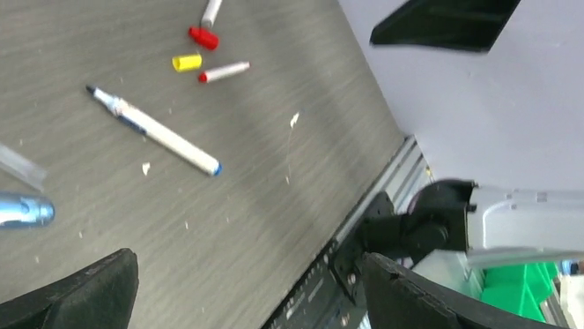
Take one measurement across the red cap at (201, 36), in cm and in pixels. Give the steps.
True size ≈ 3.3 cm
Edge pixels: (188, 30), (218, 45)
Size in pixels = sqrt((218 - 188)^2 + (45 - 30)^2) = 34 px
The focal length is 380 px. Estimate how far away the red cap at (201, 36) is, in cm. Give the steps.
Distance = focal length * true size / size in pixels = 380 * 3.3 / 34 = 36.9 cm
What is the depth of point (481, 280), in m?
0.81
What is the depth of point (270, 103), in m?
0.47
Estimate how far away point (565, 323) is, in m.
1.14
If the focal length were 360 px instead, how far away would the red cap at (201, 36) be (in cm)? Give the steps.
Distance = focal length * true size / size in pixels = 360 * 3.3 / 34 = 34.9 cm
